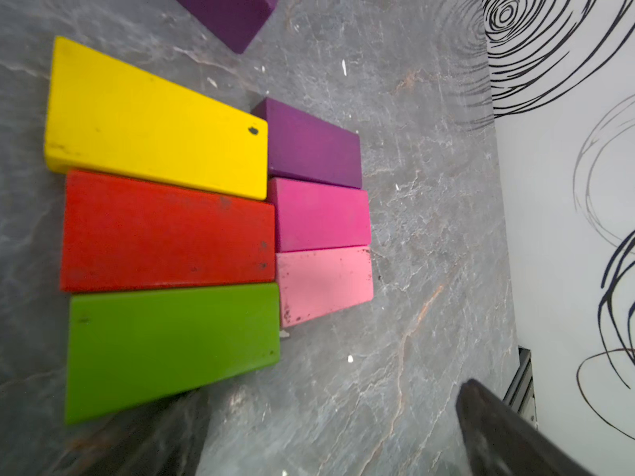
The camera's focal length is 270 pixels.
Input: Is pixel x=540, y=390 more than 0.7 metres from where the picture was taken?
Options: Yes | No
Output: No
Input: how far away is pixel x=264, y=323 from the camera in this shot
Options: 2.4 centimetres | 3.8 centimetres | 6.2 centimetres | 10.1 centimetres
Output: 10.1 centimetres
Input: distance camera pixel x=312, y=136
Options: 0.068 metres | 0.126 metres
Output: 0.126 metres
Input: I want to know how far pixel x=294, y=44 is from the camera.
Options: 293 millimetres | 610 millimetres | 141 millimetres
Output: 141 millimetres
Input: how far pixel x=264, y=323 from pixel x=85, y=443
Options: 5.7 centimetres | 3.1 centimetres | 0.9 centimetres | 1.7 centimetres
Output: 5.7 centimetres
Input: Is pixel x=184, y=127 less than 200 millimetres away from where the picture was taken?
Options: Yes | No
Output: Yes
